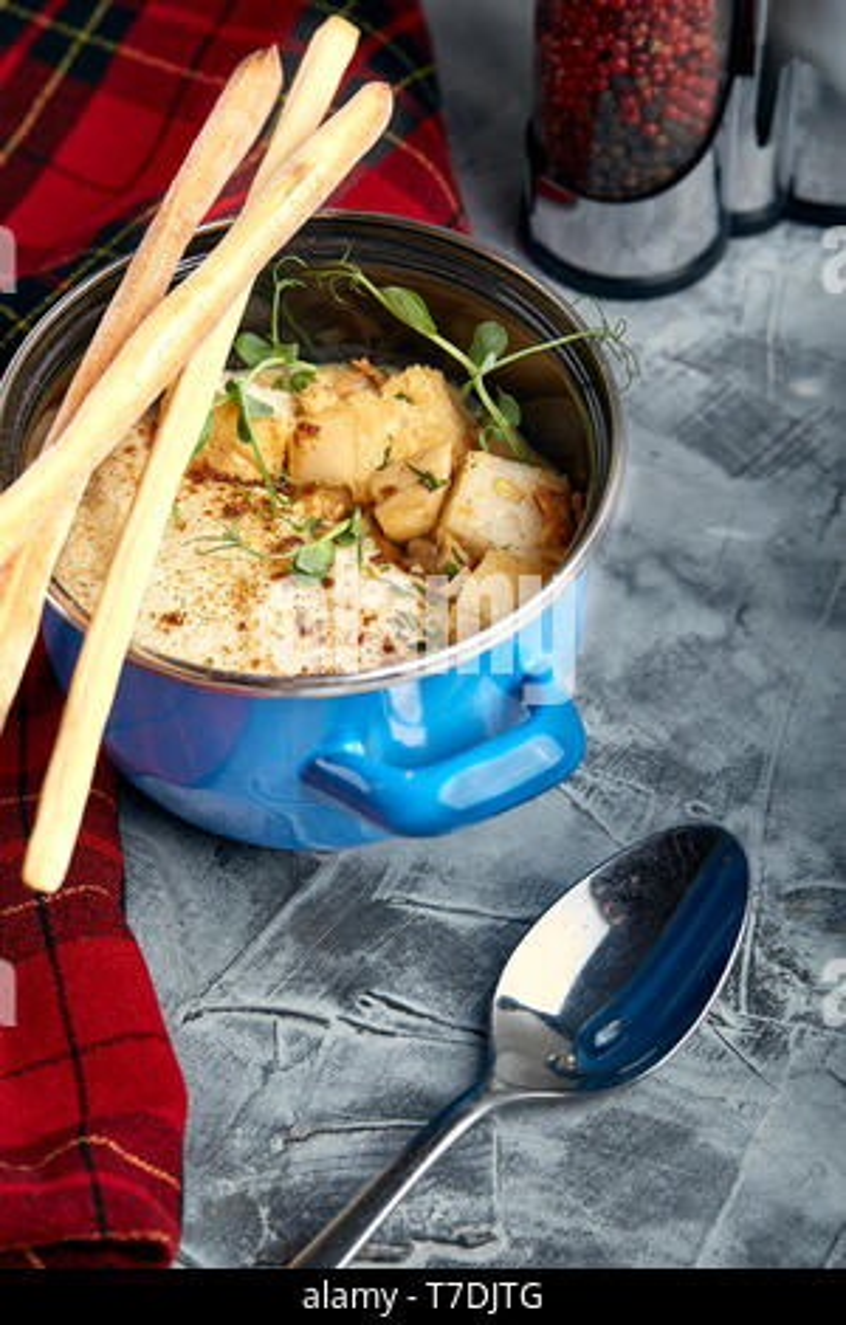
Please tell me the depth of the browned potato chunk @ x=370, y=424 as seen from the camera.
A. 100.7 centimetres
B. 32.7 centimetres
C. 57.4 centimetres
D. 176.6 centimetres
C.
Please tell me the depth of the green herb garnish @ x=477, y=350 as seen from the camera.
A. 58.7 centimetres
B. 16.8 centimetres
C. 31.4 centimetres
A.
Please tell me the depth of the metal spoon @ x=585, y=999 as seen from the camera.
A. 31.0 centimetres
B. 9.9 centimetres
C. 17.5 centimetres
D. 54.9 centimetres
D.
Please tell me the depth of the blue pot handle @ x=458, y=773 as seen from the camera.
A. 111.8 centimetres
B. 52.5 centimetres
B.
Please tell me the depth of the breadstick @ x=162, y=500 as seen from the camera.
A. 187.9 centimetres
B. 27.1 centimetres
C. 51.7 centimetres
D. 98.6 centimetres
C.
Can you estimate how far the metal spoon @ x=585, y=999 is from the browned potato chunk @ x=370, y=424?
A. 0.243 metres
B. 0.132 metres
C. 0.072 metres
B.
